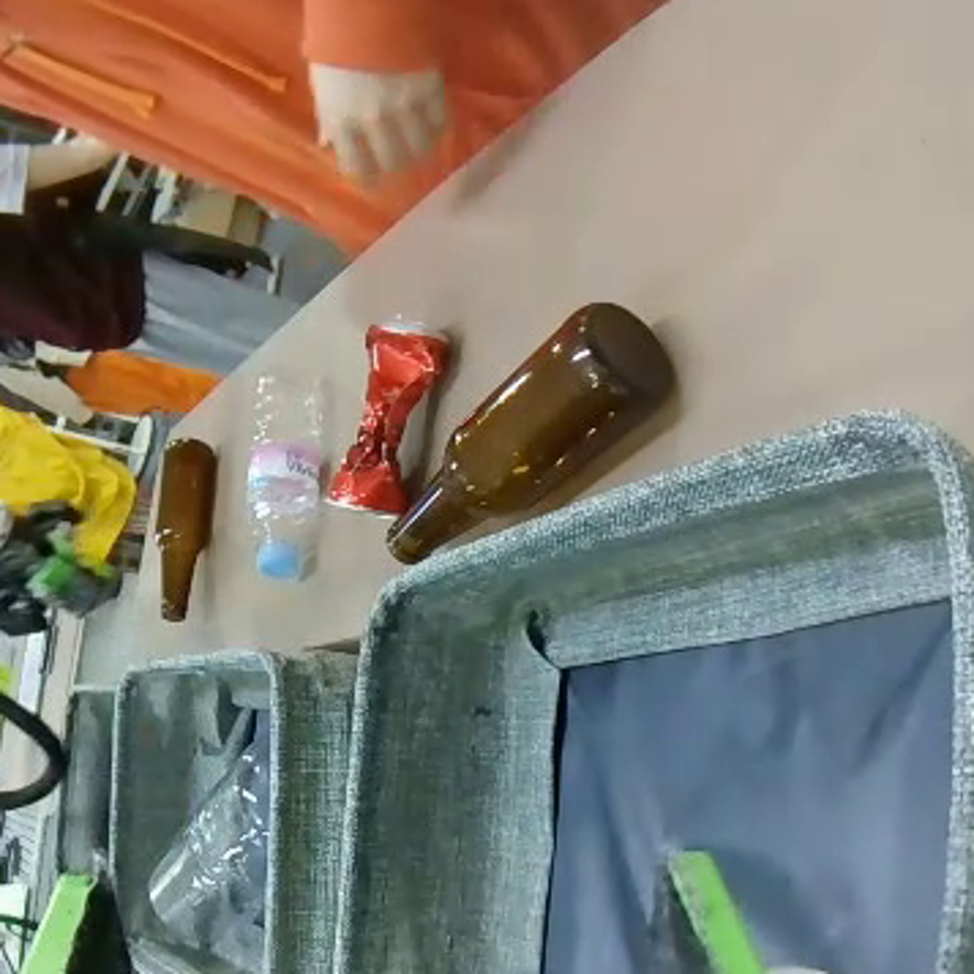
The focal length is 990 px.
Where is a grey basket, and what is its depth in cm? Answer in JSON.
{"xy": [167, 702], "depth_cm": 75.8}
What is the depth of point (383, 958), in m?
0.421
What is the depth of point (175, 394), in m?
2.883
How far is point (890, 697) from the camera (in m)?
0.283
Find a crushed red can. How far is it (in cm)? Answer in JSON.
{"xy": [407, 356], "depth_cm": 58.8}
